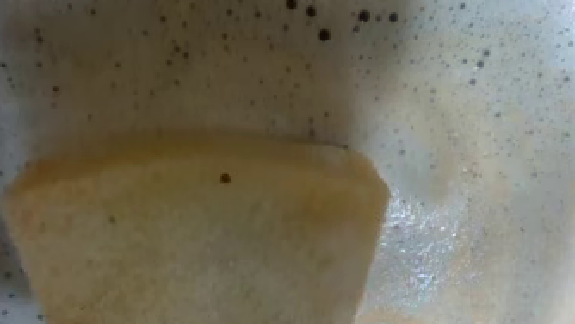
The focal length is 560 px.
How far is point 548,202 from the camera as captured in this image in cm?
12.0

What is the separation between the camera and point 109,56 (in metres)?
0.089

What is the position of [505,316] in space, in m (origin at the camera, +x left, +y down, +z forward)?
(-0.054, 0.038, 0.134)

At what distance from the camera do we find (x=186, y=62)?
0.302ft

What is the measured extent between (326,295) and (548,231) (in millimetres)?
65

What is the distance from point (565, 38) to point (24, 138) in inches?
3.80

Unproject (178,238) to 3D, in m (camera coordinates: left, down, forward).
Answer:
(0.016, 0.011, 0.081)

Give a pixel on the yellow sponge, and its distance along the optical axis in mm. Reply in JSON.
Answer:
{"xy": [200, 288], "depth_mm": 84}

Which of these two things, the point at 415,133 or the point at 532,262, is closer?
the point at 415,133

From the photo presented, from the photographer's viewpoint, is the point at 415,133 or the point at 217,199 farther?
the point at 415,133

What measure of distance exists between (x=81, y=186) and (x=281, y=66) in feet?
0.124

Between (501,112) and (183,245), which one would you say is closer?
(183,245)

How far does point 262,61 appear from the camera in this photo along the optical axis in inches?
3.70

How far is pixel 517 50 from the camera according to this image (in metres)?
0.101

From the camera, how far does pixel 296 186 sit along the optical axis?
8.0 centimetres

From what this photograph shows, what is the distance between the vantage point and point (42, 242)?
0.080m

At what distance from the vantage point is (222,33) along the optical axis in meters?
0.091

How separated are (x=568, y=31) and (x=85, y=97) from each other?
8.6cm
